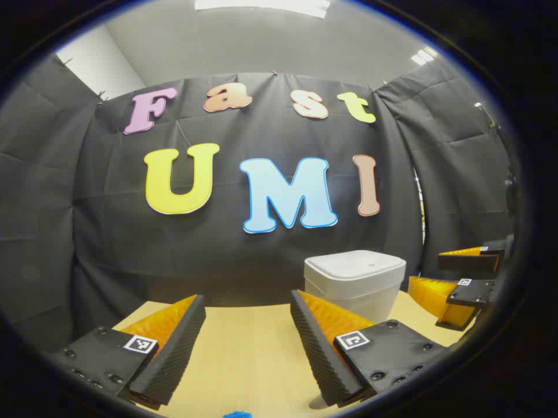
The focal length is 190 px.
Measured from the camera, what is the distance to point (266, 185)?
0.799 metres

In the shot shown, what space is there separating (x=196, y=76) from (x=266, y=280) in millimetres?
1443

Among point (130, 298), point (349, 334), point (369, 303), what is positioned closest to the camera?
point (349, 334)

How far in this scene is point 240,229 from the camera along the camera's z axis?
0.770 meters

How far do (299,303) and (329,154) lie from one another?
91.2 cm

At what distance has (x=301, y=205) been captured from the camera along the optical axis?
83.0 centimetres

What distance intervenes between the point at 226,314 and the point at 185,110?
119.3cm

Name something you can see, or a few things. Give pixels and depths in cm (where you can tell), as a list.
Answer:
- black cloth wall (47, 231)
- white garbage bin (355, 285): 32.2 cm
- wooden desktop (244, 354): 38.3 cm

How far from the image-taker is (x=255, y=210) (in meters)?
0.778

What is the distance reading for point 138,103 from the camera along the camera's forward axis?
741 mm

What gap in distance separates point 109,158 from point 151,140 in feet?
0.962

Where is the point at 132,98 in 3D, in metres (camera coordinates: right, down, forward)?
(-0.914, -0.881, 0.730)

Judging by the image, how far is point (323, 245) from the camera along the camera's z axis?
32.74 inches

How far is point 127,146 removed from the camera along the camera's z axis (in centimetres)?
70.7

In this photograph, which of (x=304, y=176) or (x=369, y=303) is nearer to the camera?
(x=369, y=303)

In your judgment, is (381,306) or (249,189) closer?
(381,306)

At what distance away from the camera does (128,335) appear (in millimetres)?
48

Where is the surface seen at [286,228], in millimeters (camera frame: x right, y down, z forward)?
(36, 95, 805)
